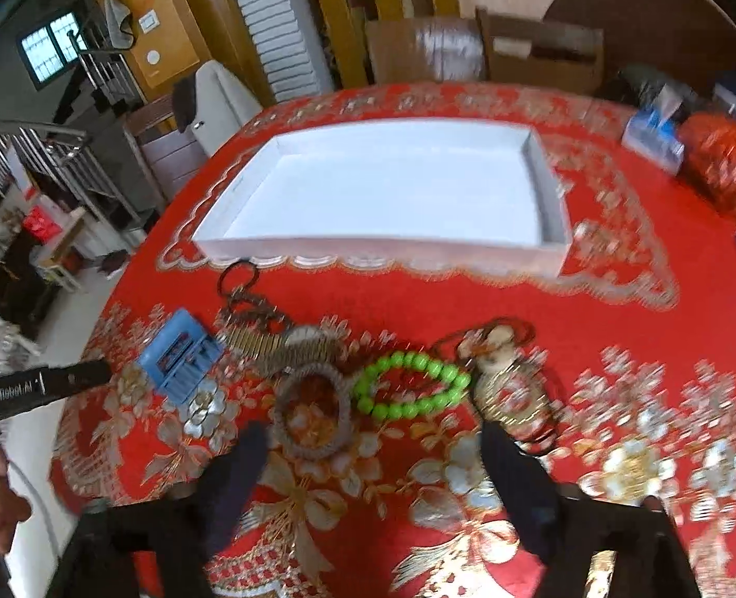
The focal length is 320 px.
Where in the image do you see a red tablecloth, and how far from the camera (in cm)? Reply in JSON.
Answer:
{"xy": [626, 346], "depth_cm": 17.6}

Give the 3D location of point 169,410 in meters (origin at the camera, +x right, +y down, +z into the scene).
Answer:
(-0.165, 0.086, 0.216)

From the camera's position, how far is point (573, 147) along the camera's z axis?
333mm

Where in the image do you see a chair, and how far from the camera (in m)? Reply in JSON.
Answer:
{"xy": [172, 154], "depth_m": 0.850}

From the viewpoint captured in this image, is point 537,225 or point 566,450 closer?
point 566,450

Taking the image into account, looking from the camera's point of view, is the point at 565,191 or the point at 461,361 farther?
the point at 565,191

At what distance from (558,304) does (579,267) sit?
0.158 ft

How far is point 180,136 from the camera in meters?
0.815

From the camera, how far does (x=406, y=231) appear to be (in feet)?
0.892

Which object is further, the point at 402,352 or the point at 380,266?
the point at 380,266

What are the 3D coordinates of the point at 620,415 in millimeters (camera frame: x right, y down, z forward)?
(164, 69, 150)

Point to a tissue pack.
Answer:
(652, 132)

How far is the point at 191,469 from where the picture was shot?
0.184 meters

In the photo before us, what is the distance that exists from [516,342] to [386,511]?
13.4 centimetres

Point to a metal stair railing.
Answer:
(47,153)

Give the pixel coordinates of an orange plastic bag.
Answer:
(725, 148)

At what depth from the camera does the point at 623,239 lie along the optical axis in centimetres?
23.2

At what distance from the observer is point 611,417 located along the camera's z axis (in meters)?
0.151

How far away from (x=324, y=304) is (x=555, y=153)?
13.34 inches

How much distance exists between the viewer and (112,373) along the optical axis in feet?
0.841

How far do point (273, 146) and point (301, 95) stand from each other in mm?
851

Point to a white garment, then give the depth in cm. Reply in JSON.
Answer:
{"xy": [219, 96], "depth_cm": 72.8}

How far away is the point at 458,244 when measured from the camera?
0.220m
